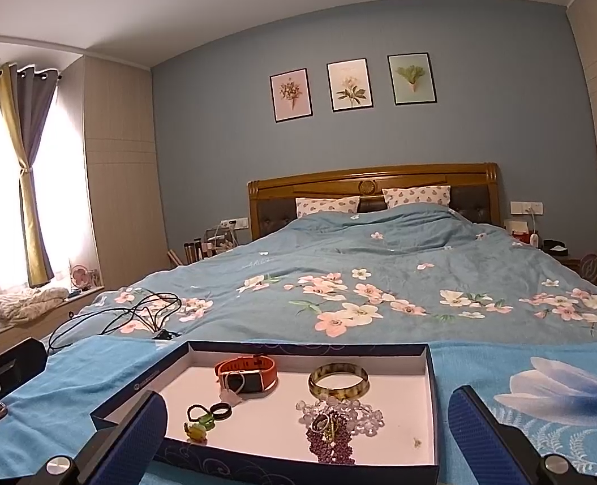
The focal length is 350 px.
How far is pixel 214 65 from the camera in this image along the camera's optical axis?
266.1 cm

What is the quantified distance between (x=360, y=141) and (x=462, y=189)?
2.554 ft

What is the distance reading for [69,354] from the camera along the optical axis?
46.7 centimetres

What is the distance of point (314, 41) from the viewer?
236.6 centimetres

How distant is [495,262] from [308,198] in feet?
4.817

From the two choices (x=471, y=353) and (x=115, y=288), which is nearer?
(x=471, y=353)

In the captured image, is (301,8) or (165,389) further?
(301,8)

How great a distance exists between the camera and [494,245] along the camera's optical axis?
4.562ft

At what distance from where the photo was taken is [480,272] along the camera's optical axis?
1047mm

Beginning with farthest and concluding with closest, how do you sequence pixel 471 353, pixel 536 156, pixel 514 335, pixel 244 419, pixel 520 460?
1. pixel 536 156
2. pixel 514 335
3. pixel 471 353
4. pixel 244 419
5. pixel 520 460

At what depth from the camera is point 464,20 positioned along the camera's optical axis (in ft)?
6.446

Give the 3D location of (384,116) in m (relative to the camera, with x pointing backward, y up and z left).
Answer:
(-2.299, 0.906, -0.593)

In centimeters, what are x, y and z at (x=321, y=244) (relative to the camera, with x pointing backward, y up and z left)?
(-159.4, -0.7, -10.6)

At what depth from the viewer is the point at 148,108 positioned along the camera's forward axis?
2.853m

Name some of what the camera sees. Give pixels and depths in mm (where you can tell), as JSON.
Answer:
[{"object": "orange smartwatch", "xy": [247, 373], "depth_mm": 332}, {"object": "brown bangle", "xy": [337, 380]}, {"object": "shallow dark blue box", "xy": [430, 408]}, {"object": "black cable", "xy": [133, 314]}]

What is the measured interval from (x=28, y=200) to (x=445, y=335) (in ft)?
8.907

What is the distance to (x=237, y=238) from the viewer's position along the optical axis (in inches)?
109.93

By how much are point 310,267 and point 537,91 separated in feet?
7.153
